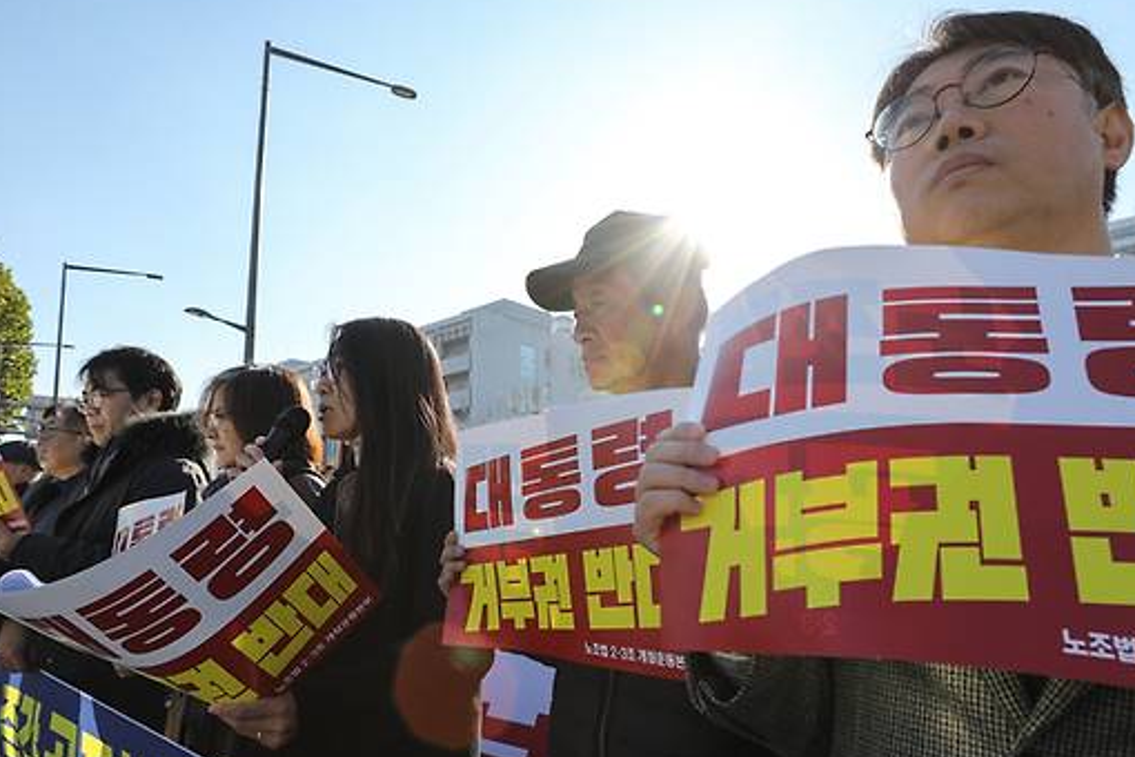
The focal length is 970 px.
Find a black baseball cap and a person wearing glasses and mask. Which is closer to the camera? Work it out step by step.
Black baseball cap: at (615, 248), depth ≈ 137.7 cm
Person wearing glasses and mask: at (103, 493), depth ≈ 203.7 cm
Compare the depths: 137.7 < 203.7
Closer: black baseball cap
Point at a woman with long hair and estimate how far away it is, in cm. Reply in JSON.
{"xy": [395, 657], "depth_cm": 143.4}
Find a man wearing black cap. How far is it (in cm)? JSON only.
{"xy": [630, 301], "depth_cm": 136.1}
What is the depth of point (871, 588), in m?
0.700
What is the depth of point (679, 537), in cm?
80.4
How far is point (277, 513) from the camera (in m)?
1.272
